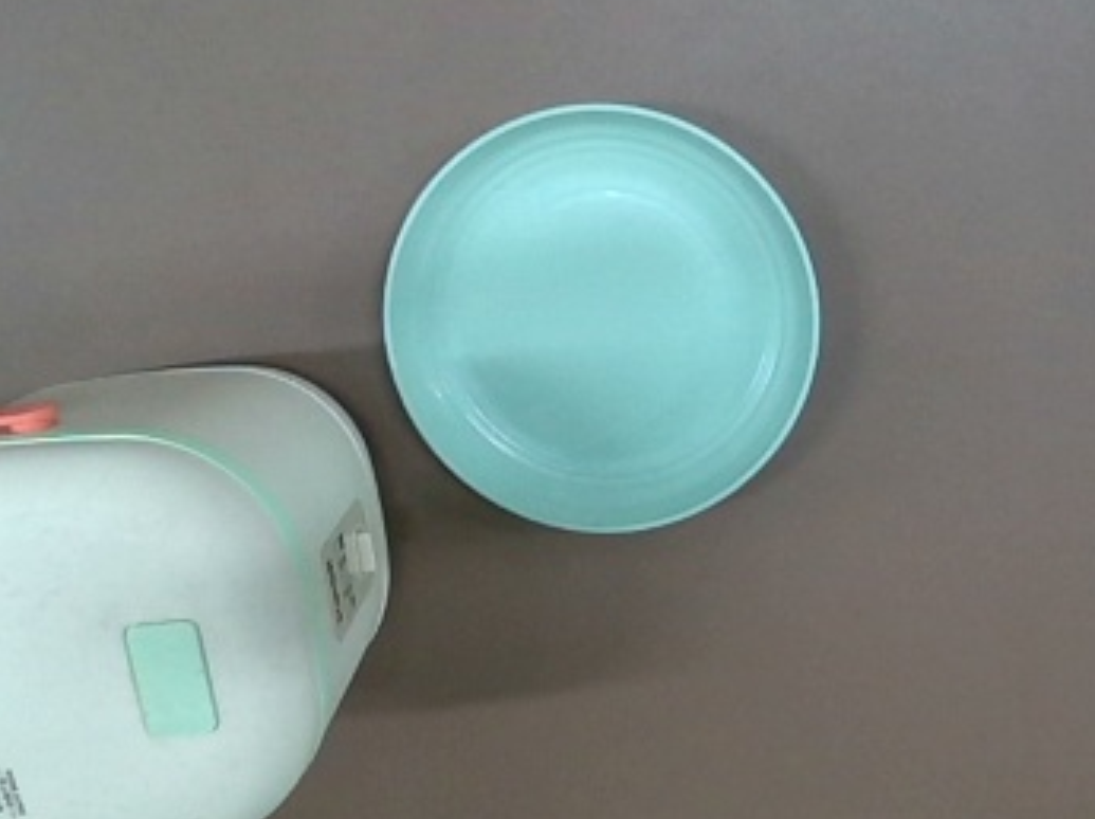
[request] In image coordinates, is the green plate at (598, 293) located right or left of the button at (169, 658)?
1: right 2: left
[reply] 1
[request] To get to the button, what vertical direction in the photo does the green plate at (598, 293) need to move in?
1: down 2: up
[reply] 1
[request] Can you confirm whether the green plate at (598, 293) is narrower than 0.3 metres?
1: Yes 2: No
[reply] 1
